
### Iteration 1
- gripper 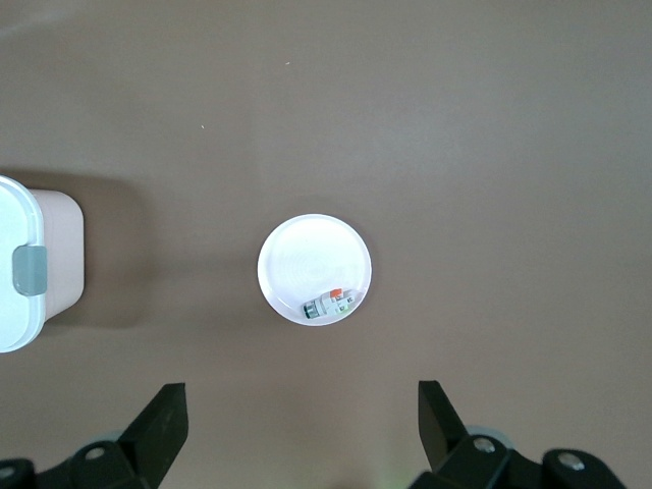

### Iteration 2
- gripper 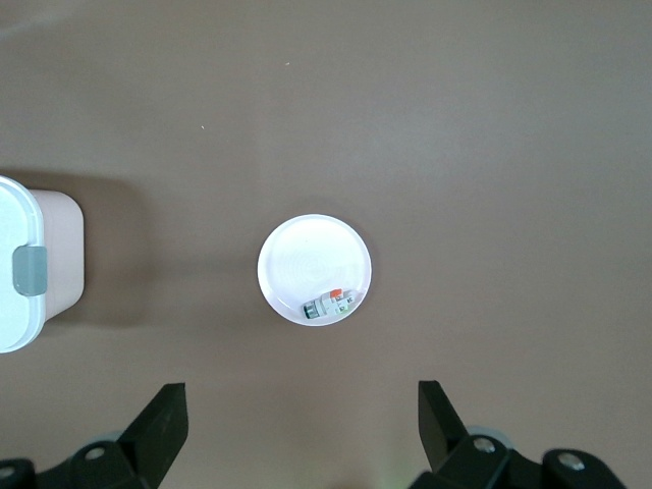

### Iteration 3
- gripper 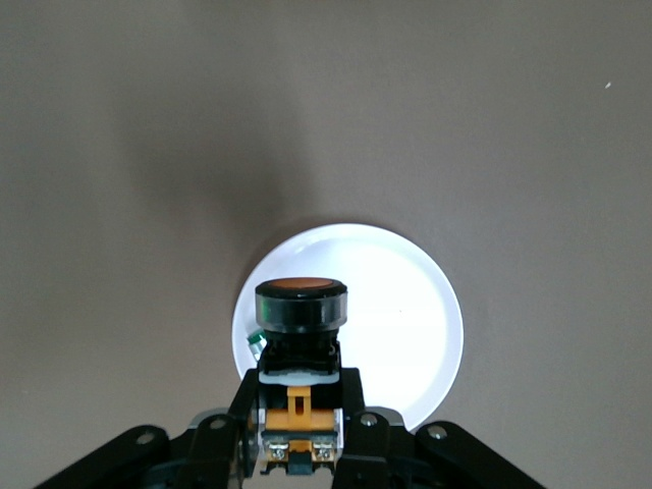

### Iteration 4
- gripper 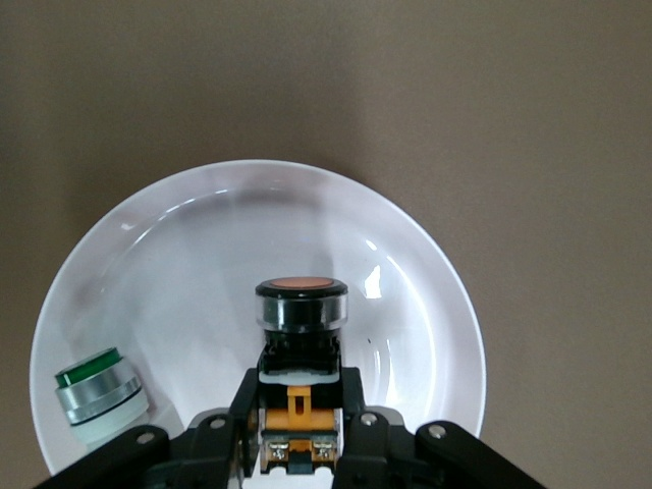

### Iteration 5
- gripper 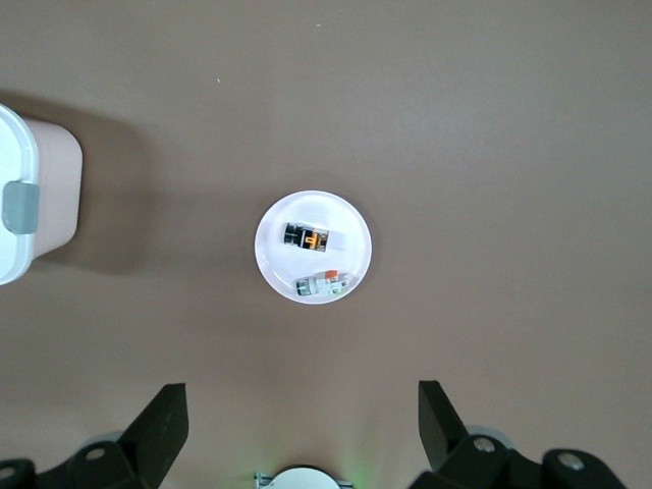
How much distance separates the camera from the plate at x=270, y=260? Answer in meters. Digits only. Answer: 0.645
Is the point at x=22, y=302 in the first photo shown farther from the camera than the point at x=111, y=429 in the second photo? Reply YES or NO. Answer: NO
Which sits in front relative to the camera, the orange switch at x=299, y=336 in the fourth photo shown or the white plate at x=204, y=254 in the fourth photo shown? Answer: orange switch
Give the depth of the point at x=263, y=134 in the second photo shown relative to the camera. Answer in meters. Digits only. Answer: 0.629
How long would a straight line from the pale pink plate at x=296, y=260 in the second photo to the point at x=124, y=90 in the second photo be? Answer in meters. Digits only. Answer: 0.386
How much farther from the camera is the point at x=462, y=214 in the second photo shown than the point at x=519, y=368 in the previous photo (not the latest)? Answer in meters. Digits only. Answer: 0.460
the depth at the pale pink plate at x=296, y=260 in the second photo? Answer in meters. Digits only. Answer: 0.654
